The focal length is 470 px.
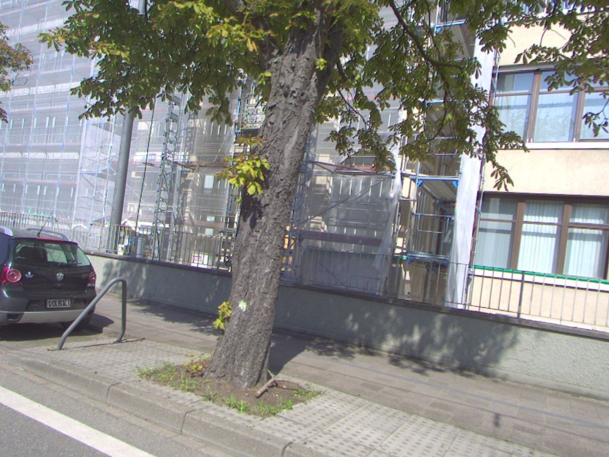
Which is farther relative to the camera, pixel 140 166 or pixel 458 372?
pixel 140 166

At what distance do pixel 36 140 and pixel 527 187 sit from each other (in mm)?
25064

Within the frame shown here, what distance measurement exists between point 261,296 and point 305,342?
3.79 m

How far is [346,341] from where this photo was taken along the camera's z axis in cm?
857

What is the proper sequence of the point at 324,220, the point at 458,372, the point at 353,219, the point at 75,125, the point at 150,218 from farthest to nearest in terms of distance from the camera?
1. the point at 75,125
2. the point at 150,218
3. the point at 324,220
4. the point at 353,219
5. the point at 458,372

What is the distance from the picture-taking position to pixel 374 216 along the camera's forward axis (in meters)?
13.3

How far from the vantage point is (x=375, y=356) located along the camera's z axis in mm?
7871

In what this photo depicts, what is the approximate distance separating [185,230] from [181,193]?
1.82 m

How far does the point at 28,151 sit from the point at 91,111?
77.6 ft

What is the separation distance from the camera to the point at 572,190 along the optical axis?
50.1 ft

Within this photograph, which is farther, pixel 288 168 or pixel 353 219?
pixel 353 219

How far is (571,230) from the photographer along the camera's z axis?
15623mm

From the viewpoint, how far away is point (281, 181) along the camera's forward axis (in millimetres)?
4831

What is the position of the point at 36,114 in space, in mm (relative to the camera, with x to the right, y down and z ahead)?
(-15436, -6293, 26528)

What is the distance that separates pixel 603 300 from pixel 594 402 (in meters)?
9.29

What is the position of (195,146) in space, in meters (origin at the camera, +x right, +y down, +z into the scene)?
(-4.27, -3.07, 18.29)

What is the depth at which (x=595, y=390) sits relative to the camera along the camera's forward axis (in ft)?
22.4

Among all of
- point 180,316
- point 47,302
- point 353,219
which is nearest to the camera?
point 47,302

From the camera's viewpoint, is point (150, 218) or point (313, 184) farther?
point (150, 218)

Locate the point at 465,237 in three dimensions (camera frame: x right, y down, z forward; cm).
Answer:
(464, 28, 1376)

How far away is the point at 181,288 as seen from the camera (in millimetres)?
10512

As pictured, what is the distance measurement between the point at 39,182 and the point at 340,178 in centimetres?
1923

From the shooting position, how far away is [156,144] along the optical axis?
17.5 m
